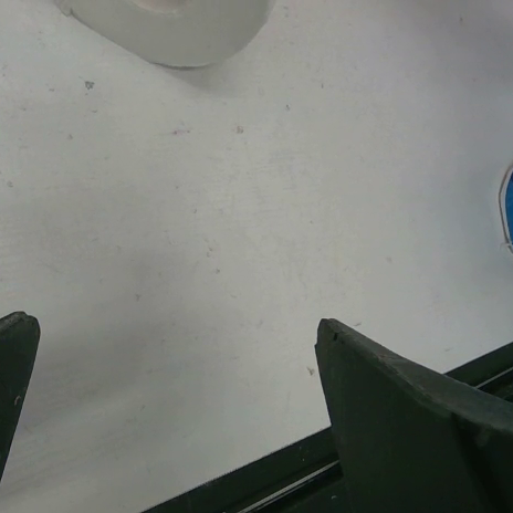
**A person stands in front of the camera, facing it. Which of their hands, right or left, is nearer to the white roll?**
Right

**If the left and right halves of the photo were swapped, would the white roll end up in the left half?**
No

